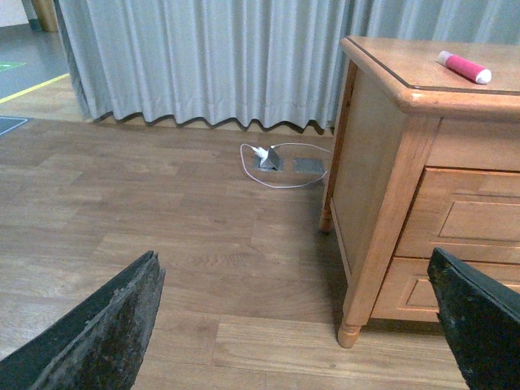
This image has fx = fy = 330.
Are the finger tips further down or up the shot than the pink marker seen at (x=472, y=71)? down
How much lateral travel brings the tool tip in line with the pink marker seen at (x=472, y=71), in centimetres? 23.9 centimetres to the right
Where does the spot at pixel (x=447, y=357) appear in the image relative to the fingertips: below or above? below
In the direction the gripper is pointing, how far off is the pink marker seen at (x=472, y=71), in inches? 12.6 inches
